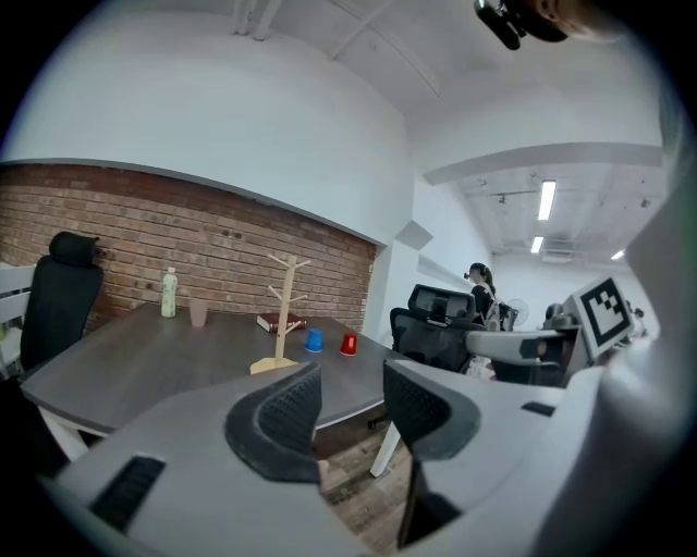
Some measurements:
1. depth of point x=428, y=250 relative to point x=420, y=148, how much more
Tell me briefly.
1.5 feet farther.
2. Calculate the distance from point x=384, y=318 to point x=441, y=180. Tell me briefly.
Best guess: 4.6 feet.
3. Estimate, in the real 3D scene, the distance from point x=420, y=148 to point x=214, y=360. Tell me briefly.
About 7.0 feet apart.
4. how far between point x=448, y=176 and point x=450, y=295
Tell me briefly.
Approximately 4.1 feet.
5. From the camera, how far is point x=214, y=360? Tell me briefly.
The camera is 1.2 feet from point x=214, y=360.
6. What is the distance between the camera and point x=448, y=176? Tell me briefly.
4.1 feet or so.
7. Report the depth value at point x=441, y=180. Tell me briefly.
The depth is 4.3 feet.
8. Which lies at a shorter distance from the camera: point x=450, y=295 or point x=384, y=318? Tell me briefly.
Going with point x=450, y=295.
